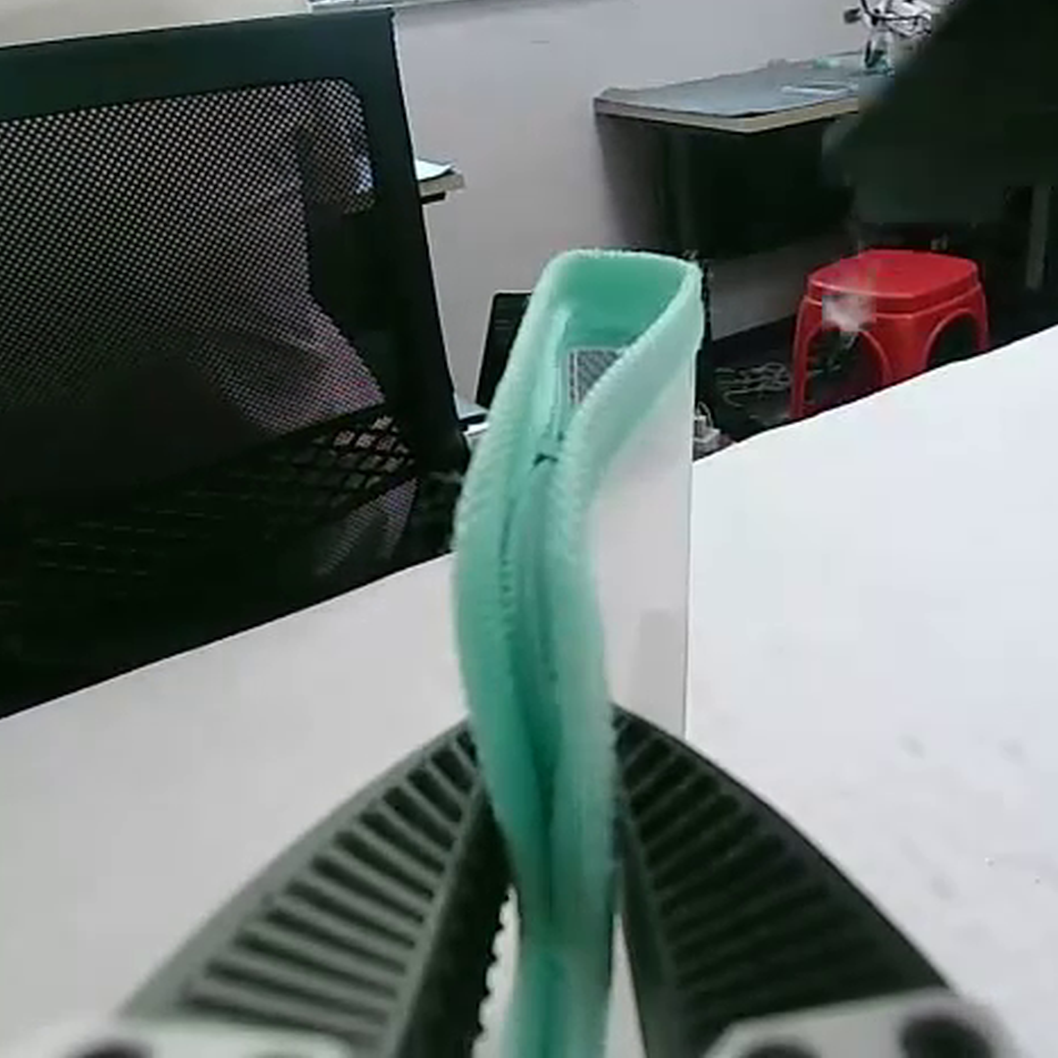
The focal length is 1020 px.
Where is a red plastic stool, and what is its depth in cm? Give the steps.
Location: (925, 296)
Edges: (794, 349), (979, 281)
Apparent size = √((979 - 794)² + (349 - 281)²) = 197 px
Actual size ≈ 35.7 cm
Depth = focal length · actual size / apparent size = 1020 · 35.7 / 197 = 184.8 cm
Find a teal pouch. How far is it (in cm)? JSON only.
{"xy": [561, 639], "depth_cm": 11.3}
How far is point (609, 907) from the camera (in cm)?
11.0
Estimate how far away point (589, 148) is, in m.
2.268
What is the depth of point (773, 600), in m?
0.448
